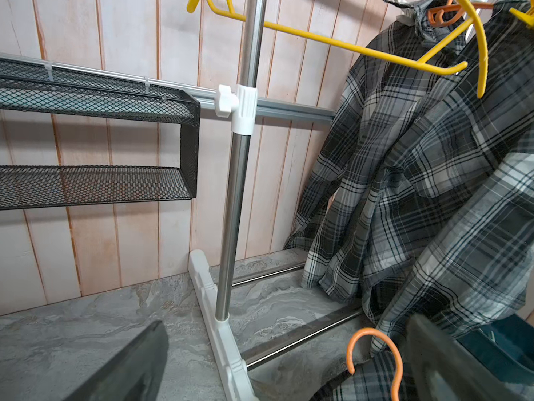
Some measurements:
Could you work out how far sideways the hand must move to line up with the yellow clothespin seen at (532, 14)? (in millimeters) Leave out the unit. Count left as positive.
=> -264
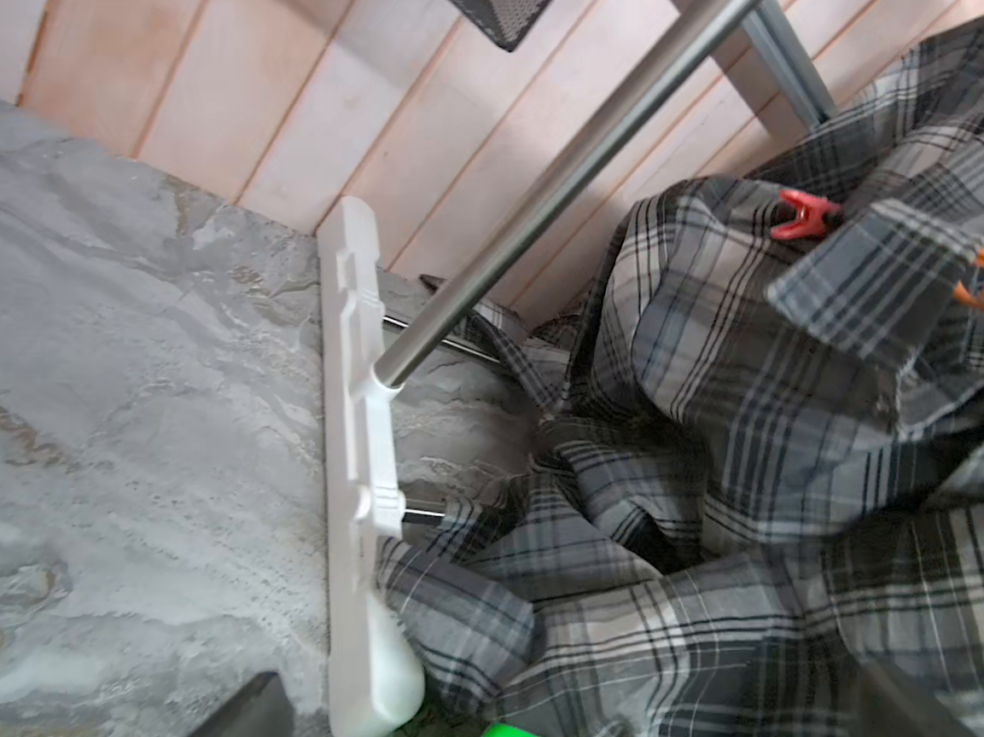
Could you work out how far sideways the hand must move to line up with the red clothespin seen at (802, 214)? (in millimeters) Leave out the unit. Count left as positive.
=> -138
